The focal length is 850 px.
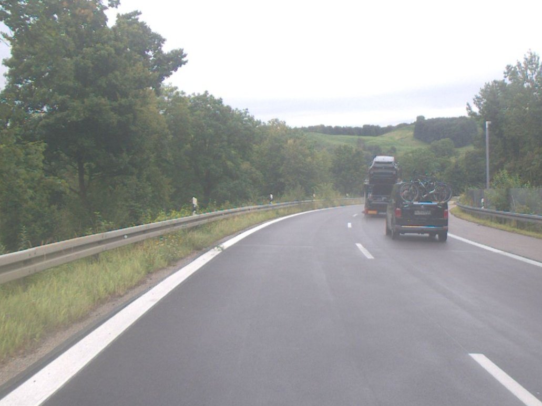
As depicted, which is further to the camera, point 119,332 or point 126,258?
point 126,258

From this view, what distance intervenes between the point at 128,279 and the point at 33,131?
55.0 ft

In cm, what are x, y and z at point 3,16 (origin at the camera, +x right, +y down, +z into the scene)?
(-579, -386, 1859)

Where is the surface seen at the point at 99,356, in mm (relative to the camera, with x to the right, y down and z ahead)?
(-1585, 1361, 7959)

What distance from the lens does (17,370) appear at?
7.33m

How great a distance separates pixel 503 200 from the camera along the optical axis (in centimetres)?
4582

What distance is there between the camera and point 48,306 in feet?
30.2

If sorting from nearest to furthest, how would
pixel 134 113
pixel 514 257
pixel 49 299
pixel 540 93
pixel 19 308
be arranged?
pixel 19 308
pixel 49 299
pixel 514 257
pixel 134 113
pixel 540 93

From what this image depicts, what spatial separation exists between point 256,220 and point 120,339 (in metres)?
30.9

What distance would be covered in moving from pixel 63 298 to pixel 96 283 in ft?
6.00

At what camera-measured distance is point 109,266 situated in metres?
14.2

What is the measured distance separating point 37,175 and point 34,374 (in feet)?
39.2

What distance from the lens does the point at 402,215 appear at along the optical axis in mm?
27256

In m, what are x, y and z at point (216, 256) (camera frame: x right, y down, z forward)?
(-1.30, 1.21, 20.29)

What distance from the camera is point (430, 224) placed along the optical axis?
89.6 feet

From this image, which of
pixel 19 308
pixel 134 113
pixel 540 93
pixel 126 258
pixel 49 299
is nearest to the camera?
pixel 19 308

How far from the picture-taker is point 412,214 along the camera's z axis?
90.3 ft

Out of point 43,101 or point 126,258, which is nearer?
point 126,258

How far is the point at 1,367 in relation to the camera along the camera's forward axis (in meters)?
7.33

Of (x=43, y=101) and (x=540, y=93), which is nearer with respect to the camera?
(x=43, y=101)

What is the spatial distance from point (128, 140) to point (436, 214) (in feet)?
35.7

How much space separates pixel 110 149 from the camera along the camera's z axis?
30294 mm

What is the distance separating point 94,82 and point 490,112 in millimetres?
46497
